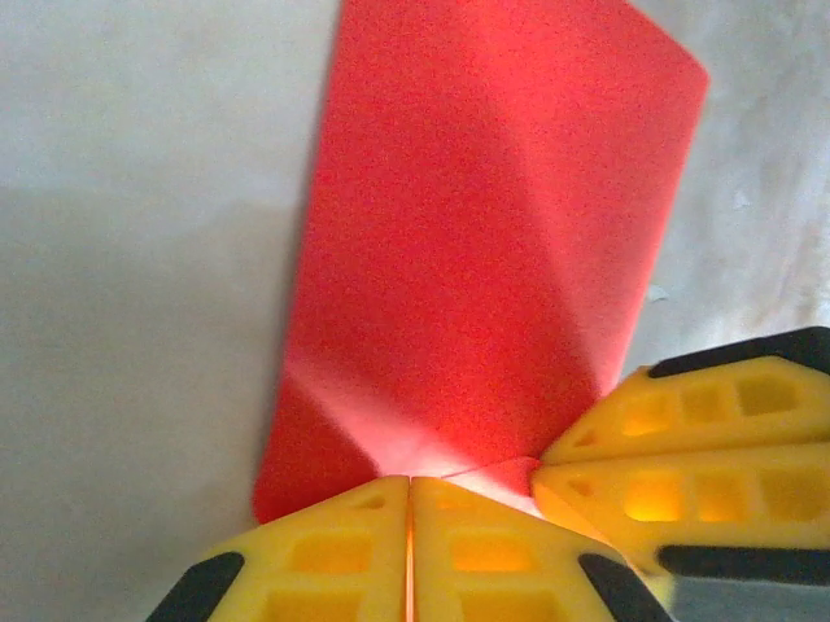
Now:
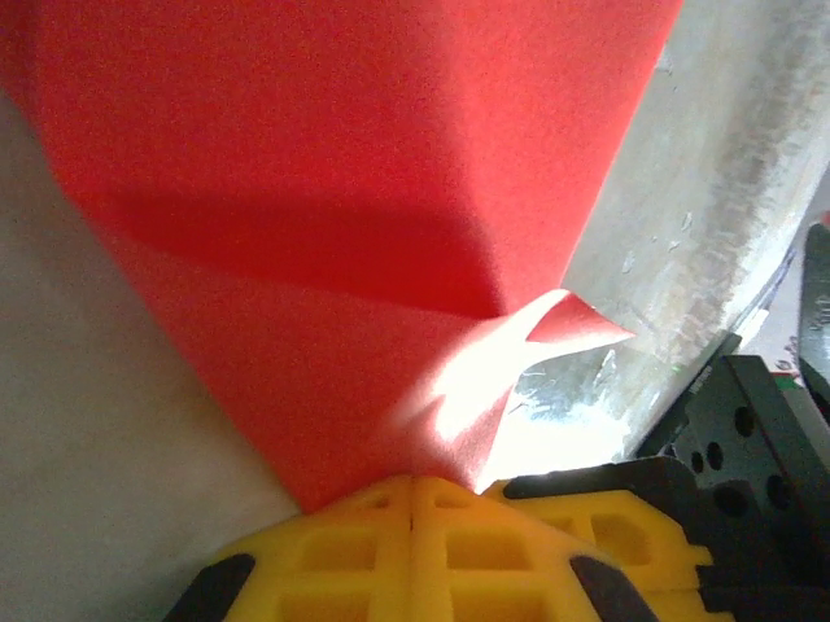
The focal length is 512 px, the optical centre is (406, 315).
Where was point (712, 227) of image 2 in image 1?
hidden
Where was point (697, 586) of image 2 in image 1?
out of view
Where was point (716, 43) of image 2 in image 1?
[710, 260]
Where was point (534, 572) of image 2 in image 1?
on the gripper
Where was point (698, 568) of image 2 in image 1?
out of view
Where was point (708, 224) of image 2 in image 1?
hidden
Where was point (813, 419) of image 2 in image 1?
out of view
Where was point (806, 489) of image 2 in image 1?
out of view
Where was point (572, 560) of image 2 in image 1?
on the gripper
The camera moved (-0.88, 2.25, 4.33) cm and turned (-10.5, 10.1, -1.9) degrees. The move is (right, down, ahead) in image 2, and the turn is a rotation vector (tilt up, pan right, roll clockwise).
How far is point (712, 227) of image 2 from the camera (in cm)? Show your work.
In image 1: hidden, so can't triangulate
Depth by eye ≈ 20.5 cm
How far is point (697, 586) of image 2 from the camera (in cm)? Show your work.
In image 1: out of view, so can't triangulate
Depth by eye ≈ 8.9 cm
